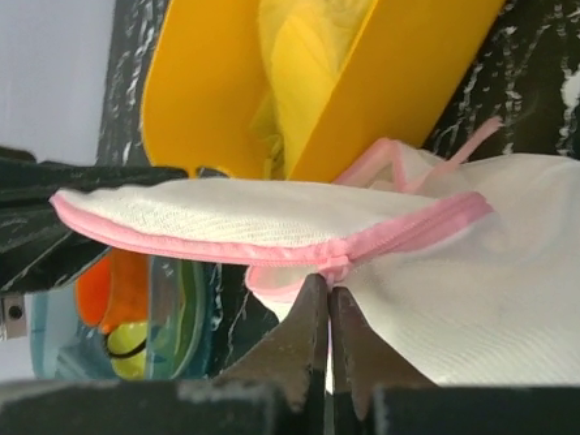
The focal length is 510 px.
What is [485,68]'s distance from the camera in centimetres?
32.5

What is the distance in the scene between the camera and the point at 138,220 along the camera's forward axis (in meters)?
0.153

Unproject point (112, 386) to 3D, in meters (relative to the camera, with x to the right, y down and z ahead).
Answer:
(-0.012, 0.011, 0.035)

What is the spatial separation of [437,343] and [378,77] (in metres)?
0.159

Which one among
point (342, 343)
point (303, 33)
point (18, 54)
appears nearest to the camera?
point (342, 343)

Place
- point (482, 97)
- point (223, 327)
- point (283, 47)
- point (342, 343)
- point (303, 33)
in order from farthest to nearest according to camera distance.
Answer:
point (223, 327) → point (283, 47) → point (303, 33) → point (482, 97) → point (342, 343)

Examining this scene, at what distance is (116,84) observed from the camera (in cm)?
78.6

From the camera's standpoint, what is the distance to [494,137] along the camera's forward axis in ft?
1.037

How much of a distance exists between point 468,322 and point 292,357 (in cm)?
10.6

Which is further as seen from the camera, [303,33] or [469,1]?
[303,33]

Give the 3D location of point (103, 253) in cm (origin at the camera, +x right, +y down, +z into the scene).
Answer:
(-7.2, 1.4, 20.6)

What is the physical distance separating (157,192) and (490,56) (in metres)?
0.255

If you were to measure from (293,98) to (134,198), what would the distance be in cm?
27.6

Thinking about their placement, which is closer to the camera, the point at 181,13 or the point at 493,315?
the point at 493,315

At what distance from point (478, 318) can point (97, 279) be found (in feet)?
1.424

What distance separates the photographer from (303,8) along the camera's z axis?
0.362 metres

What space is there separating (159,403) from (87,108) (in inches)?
35.67

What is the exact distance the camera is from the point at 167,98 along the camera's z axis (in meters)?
0.433

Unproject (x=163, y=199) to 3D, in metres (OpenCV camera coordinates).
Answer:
(-0.038, -0.005, 0.157)

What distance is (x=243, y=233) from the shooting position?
14.9 cm

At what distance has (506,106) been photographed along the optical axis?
31.2cm

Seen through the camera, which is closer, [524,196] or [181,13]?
[524,196]

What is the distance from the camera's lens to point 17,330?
213 mm
